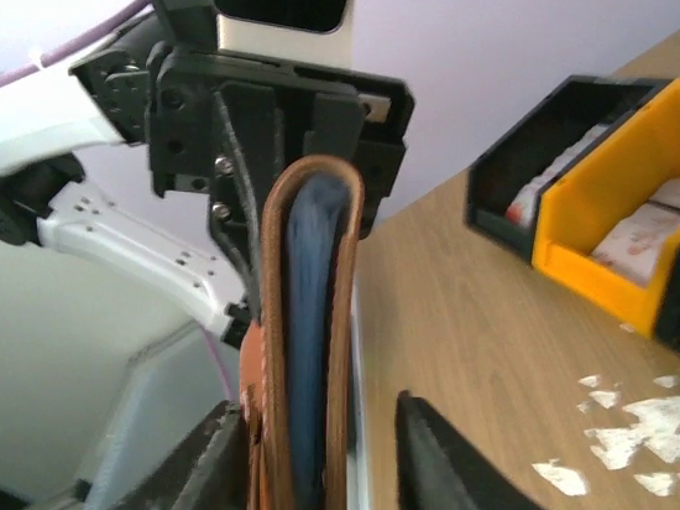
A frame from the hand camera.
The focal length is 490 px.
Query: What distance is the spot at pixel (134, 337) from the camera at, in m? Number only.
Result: 0.912
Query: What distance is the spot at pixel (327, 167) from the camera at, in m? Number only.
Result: 0.094
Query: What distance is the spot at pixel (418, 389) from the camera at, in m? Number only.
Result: 0.455
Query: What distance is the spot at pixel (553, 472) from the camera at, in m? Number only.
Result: 0.329
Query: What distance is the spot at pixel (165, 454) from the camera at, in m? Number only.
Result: 0.669
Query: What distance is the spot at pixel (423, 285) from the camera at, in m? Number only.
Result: 0.558
